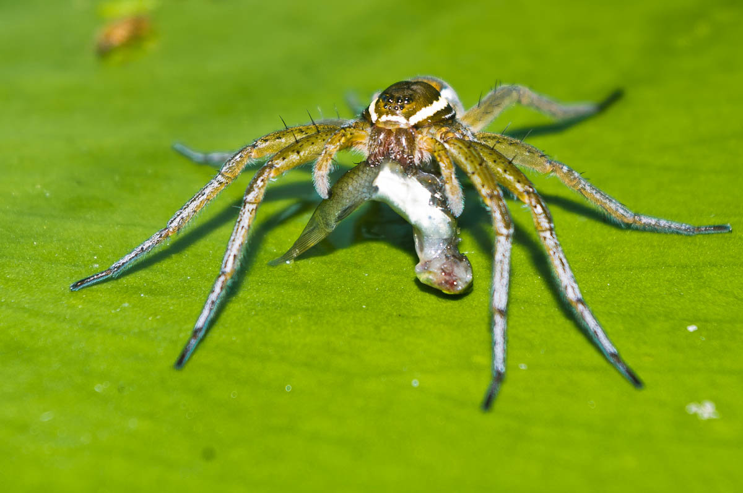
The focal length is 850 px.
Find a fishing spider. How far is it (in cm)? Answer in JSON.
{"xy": [418, 193], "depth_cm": 7.7}
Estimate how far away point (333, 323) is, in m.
0.072
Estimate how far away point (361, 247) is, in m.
0.083
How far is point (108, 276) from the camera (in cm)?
7.7
